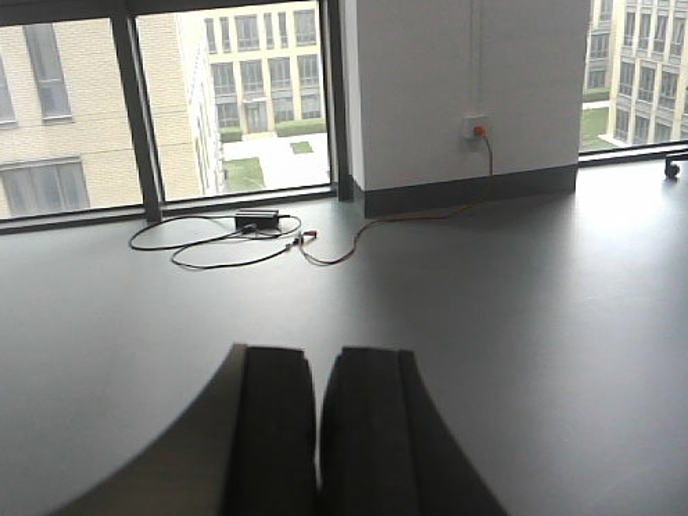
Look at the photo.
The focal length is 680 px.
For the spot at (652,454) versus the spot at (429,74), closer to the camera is the spot at (652,454).
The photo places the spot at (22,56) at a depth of 8.5 ft.
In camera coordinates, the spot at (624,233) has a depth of 7.9 ft.
